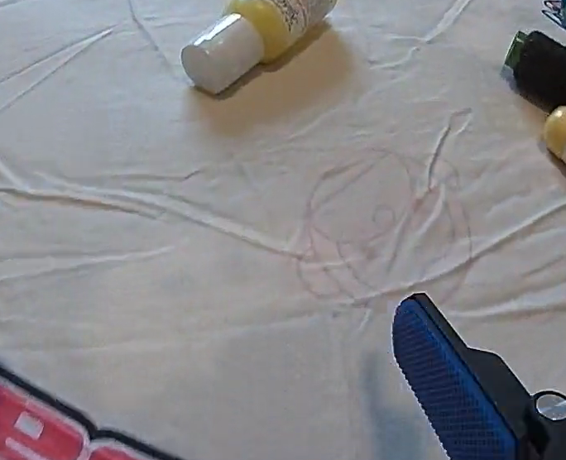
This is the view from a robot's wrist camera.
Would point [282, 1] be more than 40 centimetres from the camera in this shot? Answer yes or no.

No

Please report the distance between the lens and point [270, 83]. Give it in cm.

19.9 centimetres

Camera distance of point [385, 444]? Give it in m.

0.131 metres

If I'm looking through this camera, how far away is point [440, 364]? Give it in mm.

99 millimetres

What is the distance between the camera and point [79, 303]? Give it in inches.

5.5 inches

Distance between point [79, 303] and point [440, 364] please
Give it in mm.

100 millimetres

